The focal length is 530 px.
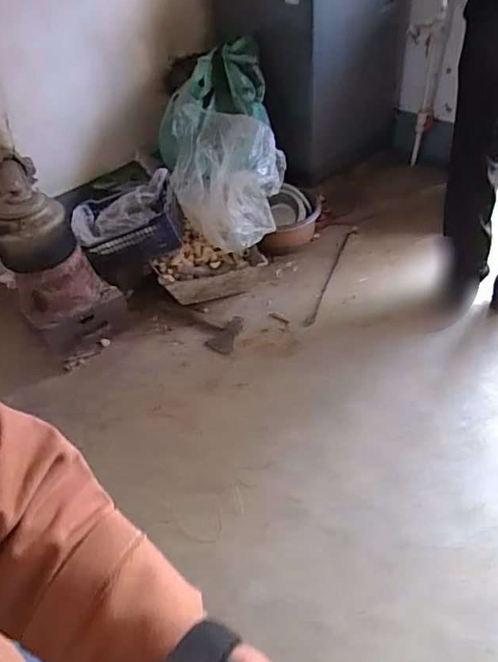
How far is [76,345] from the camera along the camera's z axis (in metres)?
1.69

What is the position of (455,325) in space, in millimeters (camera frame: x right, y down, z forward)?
(676, -18, 1728)

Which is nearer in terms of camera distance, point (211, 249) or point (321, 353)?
point (321, 353)

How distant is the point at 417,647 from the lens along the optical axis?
1.05 meters

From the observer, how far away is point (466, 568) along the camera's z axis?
115.8cm

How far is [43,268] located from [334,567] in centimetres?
111.3

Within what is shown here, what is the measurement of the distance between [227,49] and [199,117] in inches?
10.98

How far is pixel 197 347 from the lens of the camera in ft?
5.64

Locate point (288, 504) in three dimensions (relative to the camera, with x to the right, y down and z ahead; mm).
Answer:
(96, 426, 1302)

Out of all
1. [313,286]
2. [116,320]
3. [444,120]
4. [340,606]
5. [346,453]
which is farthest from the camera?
[444,120]

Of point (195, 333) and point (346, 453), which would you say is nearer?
point (346, 453)

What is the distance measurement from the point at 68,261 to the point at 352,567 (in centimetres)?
112.8

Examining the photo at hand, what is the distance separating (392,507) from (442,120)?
1923 millimetres

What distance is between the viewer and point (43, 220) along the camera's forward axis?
145.3 cm

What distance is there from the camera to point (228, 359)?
167.3 cm

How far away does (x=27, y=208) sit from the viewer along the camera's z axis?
4.745ft

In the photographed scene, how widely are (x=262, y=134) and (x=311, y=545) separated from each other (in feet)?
4.24

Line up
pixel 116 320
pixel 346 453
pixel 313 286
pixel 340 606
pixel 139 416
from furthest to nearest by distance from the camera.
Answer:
pixel 313 286 > pixel 116 320 > pixel 139 416 > pixel 346 453 > pixel 340 606

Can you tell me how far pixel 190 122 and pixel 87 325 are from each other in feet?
3.04

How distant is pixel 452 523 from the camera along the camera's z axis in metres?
1.24

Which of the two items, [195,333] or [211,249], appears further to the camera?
[211,249]

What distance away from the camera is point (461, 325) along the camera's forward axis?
173.7 cm

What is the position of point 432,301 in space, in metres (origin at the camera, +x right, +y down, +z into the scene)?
(0.623, -0.101, 1.793)
